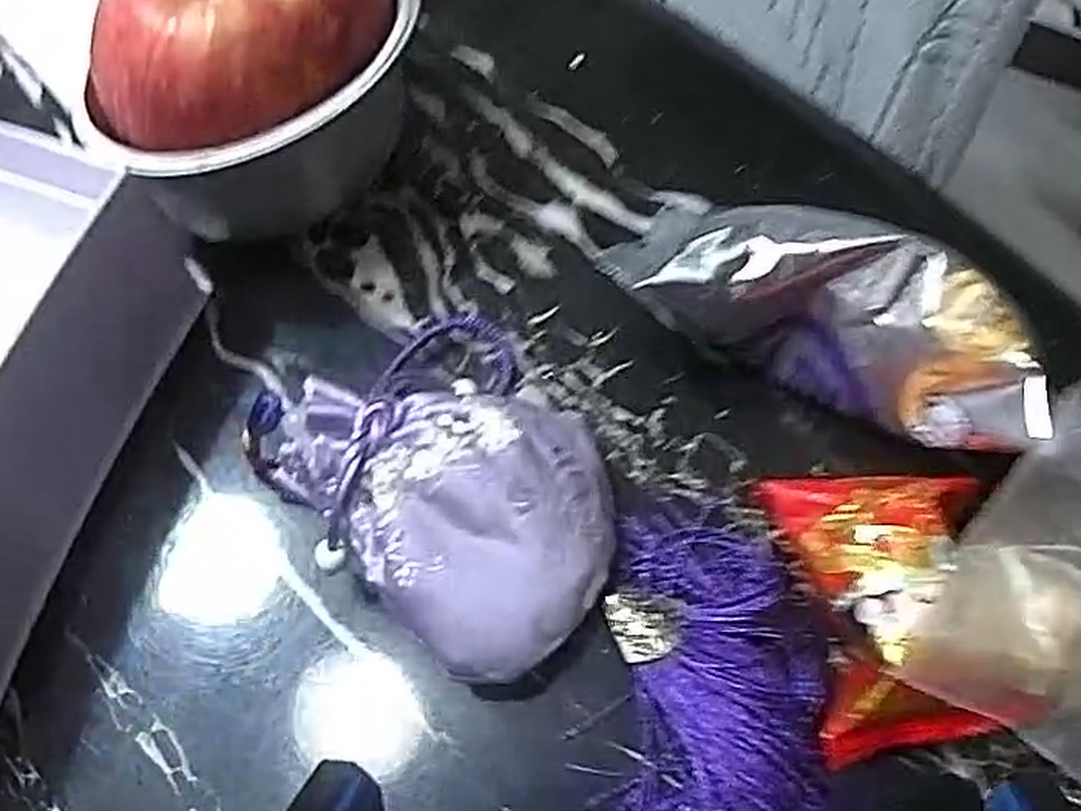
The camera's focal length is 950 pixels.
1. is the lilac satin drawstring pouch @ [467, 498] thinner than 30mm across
No.
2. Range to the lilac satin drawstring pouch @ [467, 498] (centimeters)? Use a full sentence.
From the viewpoint of this photo, the lilac satin drawstring pouch @ [467, 498] is 19.1cm away.
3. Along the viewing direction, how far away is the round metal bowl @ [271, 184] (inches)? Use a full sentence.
The z-distance from the camera to the round metal bowl @ [271, 184] is 8.4in.
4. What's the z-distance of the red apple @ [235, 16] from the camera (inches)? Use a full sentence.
The red apple @ [235, 16] lies at roughly 7.0in from the camera.
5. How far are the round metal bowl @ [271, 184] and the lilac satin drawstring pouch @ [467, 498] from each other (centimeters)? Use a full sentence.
distance from the round metal bowl @ [271, 184] to the lilac satin drawstring pouch @ [467, 498] is roughly 10.1cm
